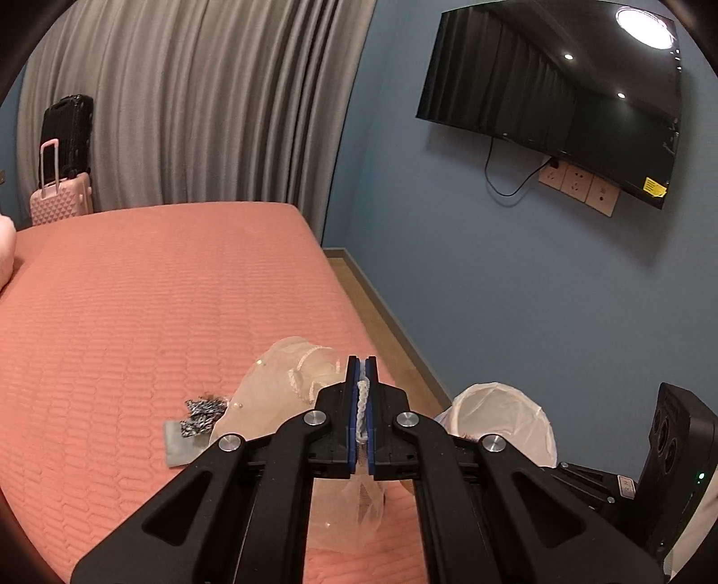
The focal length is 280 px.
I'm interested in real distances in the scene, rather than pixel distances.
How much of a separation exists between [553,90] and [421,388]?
45.59 inches

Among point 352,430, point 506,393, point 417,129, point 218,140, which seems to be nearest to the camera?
point 352,430

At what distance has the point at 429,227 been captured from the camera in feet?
3.558

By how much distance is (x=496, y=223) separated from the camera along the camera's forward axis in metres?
0.776

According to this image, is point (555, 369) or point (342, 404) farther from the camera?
point (555, 369)

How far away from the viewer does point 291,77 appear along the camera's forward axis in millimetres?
1126

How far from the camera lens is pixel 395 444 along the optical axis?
0.223 feet

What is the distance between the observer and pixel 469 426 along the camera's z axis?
0.549 meters

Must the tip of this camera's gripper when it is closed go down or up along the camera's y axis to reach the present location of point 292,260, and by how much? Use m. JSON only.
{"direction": "up", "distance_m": 0.129}

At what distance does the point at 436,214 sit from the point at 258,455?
1.079 m

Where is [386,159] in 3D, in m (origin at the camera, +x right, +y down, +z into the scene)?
(0.115, -0.700, 1.326)

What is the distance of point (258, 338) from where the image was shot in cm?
50.2

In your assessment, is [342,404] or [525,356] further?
[525,356]

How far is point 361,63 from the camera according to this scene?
1.200m

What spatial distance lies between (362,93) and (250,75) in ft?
2.167

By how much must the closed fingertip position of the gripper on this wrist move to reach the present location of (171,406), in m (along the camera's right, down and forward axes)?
(-0.303, 0.142, 0.197)

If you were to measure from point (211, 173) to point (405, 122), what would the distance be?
108.2cm

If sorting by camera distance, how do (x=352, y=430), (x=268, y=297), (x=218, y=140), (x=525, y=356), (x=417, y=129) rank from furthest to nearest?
1. (x=218, y=140)
2. (x=417, y=129)
3. (x=525, y=356)
4. (x=268, y=297)
5. (x=352, y=430)

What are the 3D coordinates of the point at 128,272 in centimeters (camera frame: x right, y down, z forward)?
(-64.2, -5.7, 54.5)

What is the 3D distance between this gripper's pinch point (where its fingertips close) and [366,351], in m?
0.424

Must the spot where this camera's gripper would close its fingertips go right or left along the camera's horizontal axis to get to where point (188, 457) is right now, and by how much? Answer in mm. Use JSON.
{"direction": "left", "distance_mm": 236}

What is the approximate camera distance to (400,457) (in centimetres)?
6.3

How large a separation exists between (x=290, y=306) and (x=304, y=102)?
1.264 m

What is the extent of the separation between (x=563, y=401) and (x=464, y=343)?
0.428 metres

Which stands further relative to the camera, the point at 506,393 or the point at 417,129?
the point at 417,129

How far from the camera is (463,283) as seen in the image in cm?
93.6

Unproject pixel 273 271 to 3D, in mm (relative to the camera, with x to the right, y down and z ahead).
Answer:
(-240, -57, 702)
